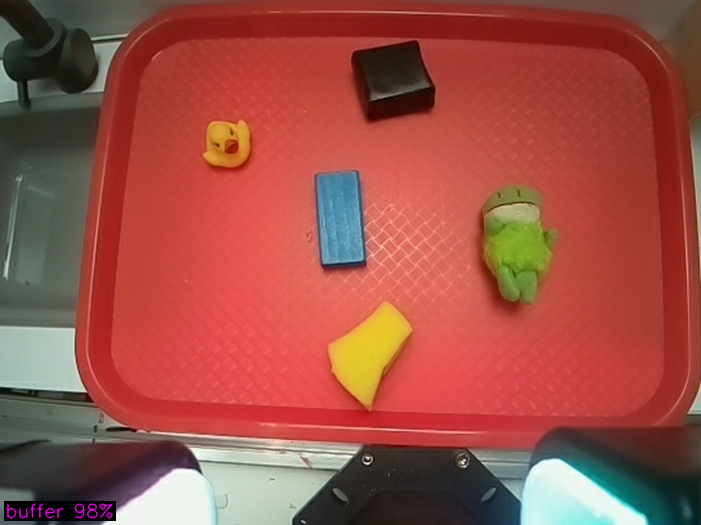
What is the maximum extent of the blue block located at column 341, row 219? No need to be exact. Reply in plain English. From one end to the other, the blue block located at column 341, row 219 is roughly 6 centimeters.
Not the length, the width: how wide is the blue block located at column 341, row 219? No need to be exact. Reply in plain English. From the image, the width of the blue block located at column 341, row 219 is estimated at 3 centimeters.
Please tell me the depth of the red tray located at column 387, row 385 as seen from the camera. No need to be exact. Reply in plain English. The red tray located at column 387, row 385 sits 28 centimeters from the camera.
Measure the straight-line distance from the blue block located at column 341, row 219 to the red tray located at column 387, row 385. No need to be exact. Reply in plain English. The blue block located at column 341, row 219 and the red tray located at column 387, row 385 are 11 centimeters apart.
